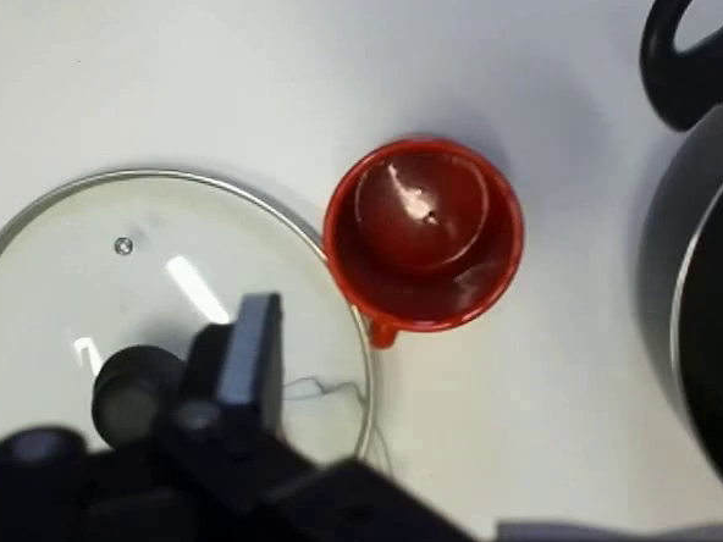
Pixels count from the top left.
* **lens-to-pixel <125, 519> distance (metres):** 0.110
* **farther one between pixel <584, 281> and pixel <49, 532>:** pixel <584, 281>
* **pixel <476, 145> z distance from camera (metres):** 0.483
* **viewer distance to pixel <443, 62> (metres):** 0.473
* **pixel <440, 219> observed depth (metres):** 0.484
